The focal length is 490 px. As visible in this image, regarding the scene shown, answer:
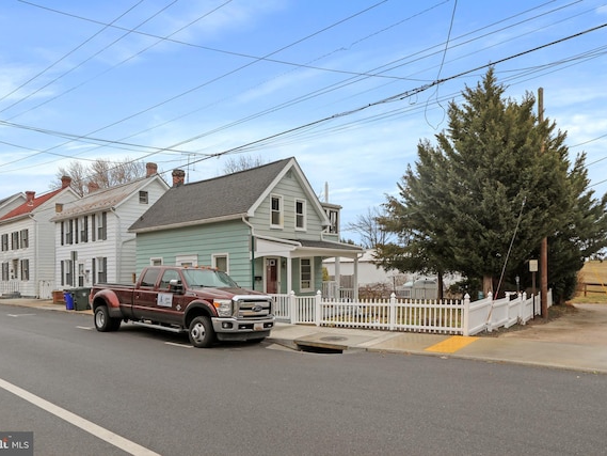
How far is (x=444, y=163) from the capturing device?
1615cm

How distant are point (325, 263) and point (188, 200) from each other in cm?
2043

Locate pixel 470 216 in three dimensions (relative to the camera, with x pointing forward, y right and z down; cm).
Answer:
(1523, 518, -36)

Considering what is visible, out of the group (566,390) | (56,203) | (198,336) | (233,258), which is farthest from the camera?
(56,203)

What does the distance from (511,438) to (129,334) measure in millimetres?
11038

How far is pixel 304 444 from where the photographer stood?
4887mm

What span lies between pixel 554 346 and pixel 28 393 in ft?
32.9

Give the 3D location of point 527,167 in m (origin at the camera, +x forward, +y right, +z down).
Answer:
(15.01, 6.82, -1.85)

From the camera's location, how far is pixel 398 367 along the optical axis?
899cm

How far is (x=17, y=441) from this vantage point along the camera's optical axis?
196 inches

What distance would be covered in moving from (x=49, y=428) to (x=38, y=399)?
1.39 meters

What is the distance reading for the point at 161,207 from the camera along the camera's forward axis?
79.1 ft

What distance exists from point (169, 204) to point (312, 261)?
7.69 metres

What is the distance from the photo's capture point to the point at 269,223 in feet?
64.2

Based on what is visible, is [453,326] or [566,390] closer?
[566,390]

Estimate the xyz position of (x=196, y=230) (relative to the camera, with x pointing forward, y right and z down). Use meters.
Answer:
(20.48, -4.45, 0.09)

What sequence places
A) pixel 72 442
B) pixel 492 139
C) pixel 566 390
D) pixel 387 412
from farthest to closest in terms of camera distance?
pixel 492 139 > pixel 566 390 > pixel 387 412 > pixel 72 442

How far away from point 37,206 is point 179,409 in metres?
33.3

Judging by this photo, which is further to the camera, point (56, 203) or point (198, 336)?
point (56, 203)

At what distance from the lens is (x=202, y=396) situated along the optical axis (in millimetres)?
6750

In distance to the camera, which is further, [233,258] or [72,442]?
[233,258]

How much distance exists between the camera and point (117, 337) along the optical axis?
12934mm

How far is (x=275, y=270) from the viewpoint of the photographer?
2048 centimetres
